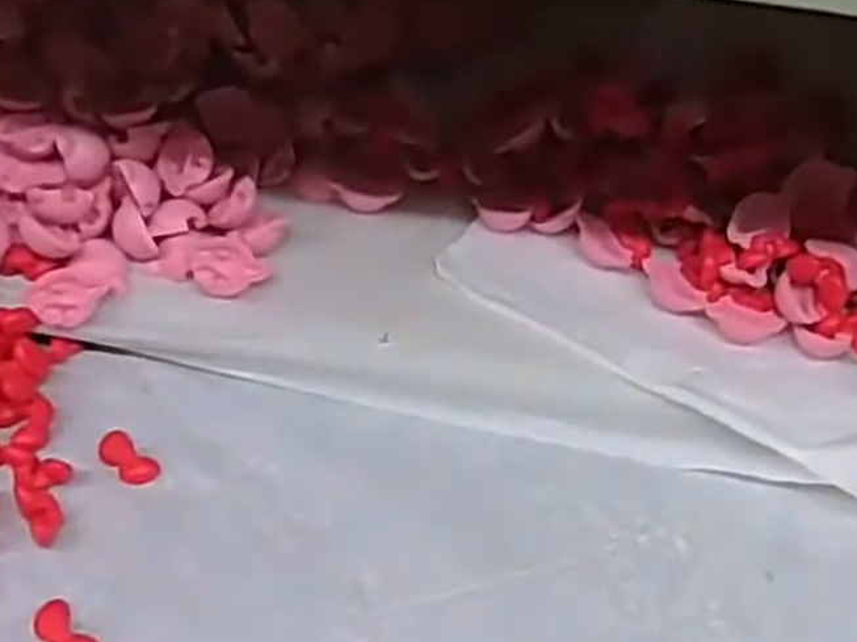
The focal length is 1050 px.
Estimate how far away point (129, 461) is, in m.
0.478
